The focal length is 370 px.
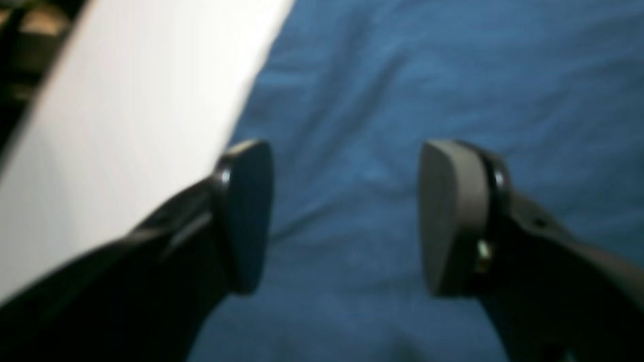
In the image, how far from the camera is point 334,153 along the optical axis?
24.5 centimetres

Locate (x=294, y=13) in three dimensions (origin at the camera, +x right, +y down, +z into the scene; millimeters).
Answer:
(-21, -129, 290)

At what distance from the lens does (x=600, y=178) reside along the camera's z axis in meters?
0.201

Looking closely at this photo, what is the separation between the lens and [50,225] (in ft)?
0.897

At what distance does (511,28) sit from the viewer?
24.6cm

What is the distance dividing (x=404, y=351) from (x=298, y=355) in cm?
5.9

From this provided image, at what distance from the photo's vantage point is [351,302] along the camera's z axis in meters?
0.208

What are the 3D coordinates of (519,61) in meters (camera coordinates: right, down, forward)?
(0.132, -0.080, 0.237)

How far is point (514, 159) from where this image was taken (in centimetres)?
21.7

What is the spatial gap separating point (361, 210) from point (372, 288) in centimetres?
4.8

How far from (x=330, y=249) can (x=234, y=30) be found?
191 millimetres

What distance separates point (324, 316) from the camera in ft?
0.685

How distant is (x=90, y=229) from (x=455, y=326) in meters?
0.246

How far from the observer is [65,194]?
0.280 meters

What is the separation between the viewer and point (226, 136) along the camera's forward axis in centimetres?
26.5

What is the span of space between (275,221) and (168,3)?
222mm

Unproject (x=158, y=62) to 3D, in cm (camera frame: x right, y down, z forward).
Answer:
(-12.9, -9.4, 30.5)

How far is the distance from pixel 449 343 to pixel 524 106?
0.496 feet
